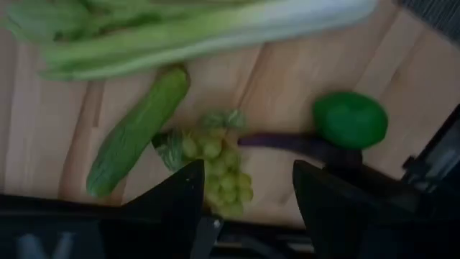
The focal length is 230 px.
Input: If the arm picks up the eggplant and sets it down on the cucumber, is its sideways motion in the image rightward?
Output: no
Input: If the eggplant is towed to the right on screen, is it being pulled toward the cucumber?
Output: no
Input: Would the green apple get closer to the centre if the camera's view shifted left?
Output: no
